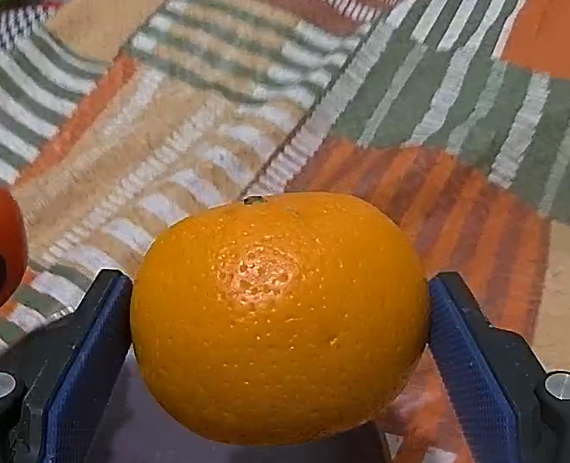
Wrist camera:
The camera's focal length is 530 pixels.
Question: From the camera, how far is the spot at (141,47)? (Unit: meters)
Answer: 0.406m.

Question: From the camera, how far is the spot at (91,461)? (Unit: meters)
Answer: 0.209m.

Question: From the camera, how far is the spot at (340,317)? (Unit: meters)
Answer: 0.091m.

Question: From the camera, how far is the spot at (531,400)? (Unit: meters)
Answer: 0.074m.

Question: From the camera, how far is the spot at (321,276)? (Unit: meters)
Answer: 0.093m.

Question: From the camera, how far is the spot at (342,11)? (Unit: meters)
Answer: 0.425m.

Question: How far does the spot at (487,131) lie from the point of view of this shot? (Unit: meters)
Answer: 0.312m.

